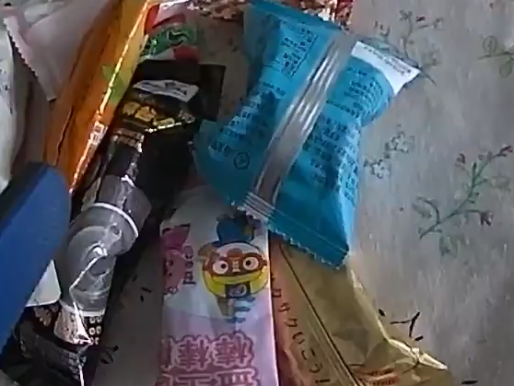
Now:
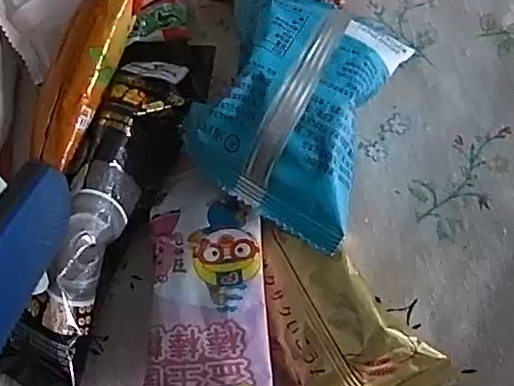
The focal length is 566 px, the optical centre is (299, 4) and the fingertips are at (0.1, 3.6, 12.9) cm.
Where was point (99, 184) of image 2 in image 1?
[110, 198]
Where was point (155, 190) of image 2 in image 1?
[165, 205]
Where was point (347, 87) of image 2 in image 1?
[354, 107]
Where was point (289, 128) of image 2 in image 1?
[297, 146]
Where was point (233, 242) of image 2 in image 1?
[241, 256]
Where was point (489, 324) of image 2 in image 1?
[488, 337]
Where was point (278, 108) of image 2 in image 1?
[286, 127]
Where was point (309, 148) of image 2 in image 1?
[316, 166]
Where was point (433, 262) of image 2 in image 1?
[434, 276]
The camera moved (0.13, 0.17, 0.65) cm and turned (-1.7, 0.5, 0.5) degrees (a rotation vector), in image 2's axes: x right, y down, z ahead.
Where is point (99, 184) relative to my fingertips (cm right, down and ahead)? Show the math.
Match in image 1: (110, 198)
Lens distortion: too large to triangulate
Estimated depth ≈ 17.7 cm
Right of the camera ≈ -6.8 cm
Down from the camera ≈ 6.1 cm
Offset = (right, down, depth) - fingertips = (-6.8, 6.1, 17.7) - (0.1, 3.6, 12.9) = (-6.9, 2.5, 4.8) cm
Would the fingertips close on that exact spot? no
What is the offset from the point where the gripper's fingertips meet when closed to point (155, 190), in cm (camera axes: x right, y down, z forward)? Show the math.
Match in image 1: (165, 205)
Lens distortion: too large to triangulate
Estimated depth ≈ 19.7 cm
Right of the camera ≈ -5.4 cm
Down from the camera ≈ 6.9 cm
Offset = (right, down, depth) - fingertips = (-5.4, 6.9, 19.7) - (0.1, 3.6, 12.9) = (-5.5, 3.3, 6.8) cm
Would the fingertips close on that exact spot? no
